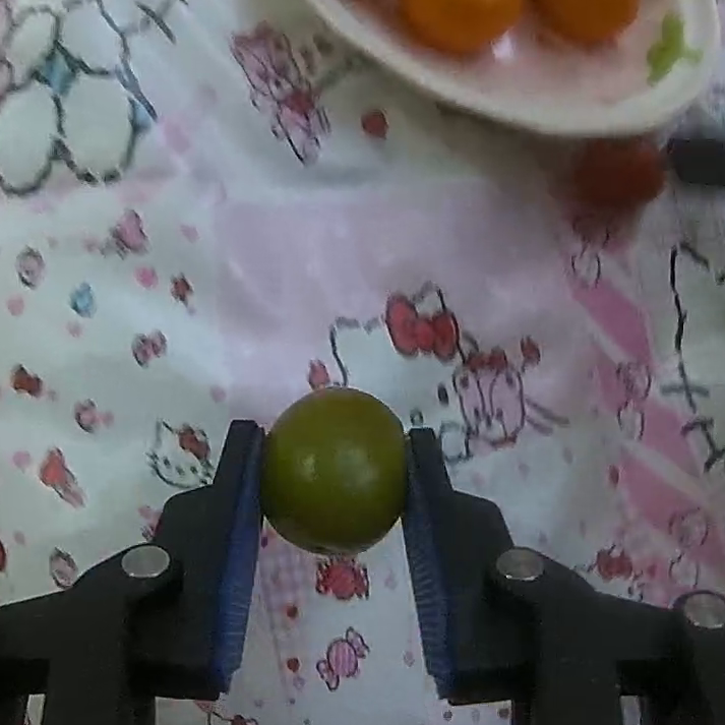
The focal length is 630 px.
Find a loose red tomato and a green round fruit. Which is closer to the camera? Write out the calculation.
Loose red tomato: at (616, 171), depth ≈ 19.6 cm
Green round fruit: at (333, 473), depth ≈ 10.6 cm
Comparison: 10.6 < 19.6
Closer to the camera: green round fruit
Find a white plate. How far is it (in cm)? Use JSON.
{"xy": [631, 96], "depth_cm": 20.7}
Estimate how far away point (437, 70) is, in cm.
20.5
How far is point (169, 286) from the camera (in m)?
0.17
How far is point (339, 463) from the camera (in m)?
0.11
